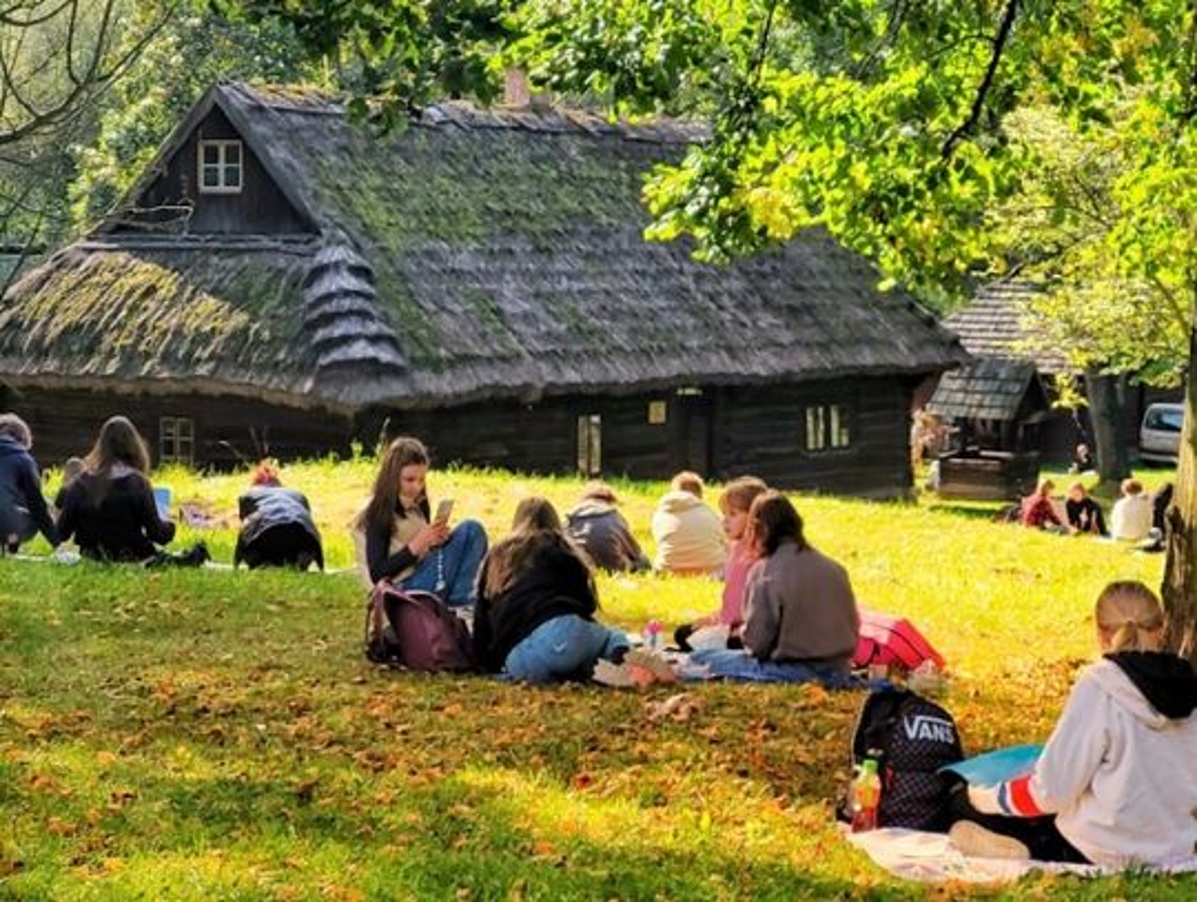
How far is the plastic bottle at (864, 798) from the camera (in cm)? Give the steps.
Opposite edges: (866, 757), (865, 830)
Physical size: about 28.6 cm
Apparent size = sqrt((866 - 865)^2 + (830 - 757)^2) = 73 px
Focal length: about 2170 px
Distance from the camera = focal length * physical size / apparent size = 2170 * 28.6 / 73 = 850.2 cm
